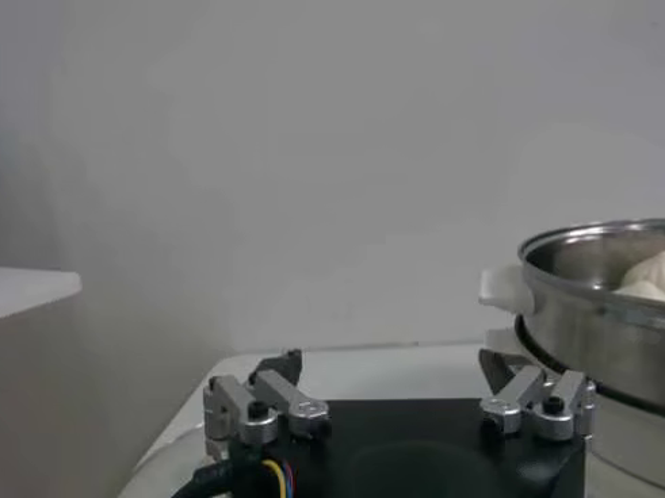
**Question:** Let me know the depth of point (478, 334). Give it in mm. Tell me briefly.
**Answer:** Point (478, 334) has a depth from the camera of 695 mm.

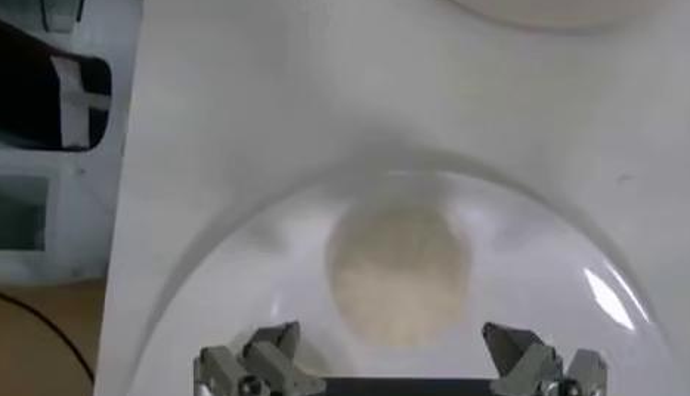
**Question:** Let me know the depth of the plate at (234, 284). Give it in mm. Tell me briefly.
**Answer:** The plate at (234, 284) has a depth from the camera of 283 mm.

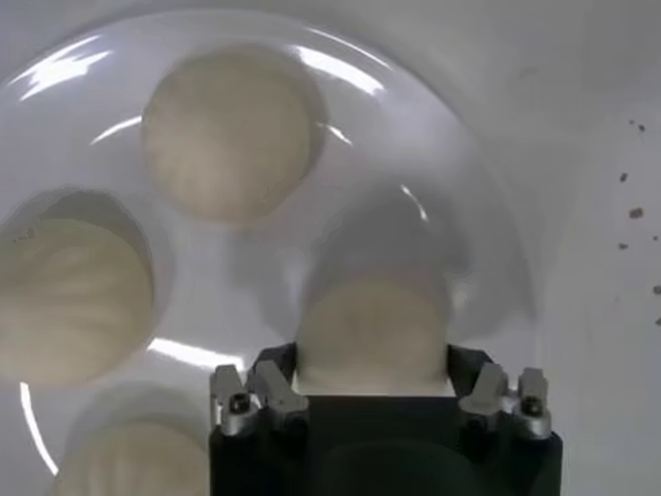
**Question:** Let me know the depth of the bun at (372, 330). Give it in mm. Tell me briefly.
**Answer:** The bun at (372, 330) has a depth from the camera of 227 mm.

